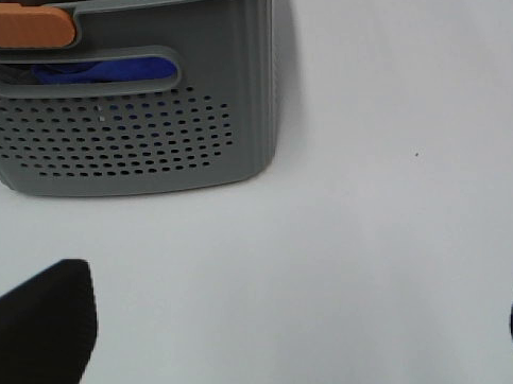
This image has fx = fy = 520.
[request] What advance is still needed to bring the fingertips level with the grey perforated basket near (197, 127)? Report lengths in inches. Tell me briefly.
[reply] 10.5 in.
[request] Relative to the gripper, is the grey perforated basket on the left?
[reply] Yes
